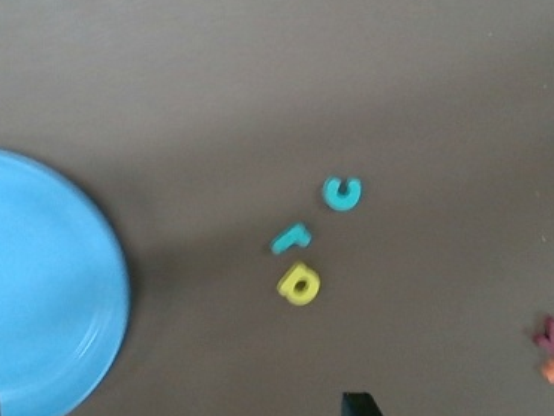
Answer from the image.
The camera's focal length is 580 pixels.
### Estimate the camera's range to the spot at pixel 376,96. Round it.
40 cm

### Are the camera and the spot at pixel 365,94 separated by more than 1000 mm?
no

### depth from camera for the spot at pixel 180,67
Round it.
37 cm

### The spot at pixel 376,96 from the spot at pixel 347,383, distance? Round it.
21 cm

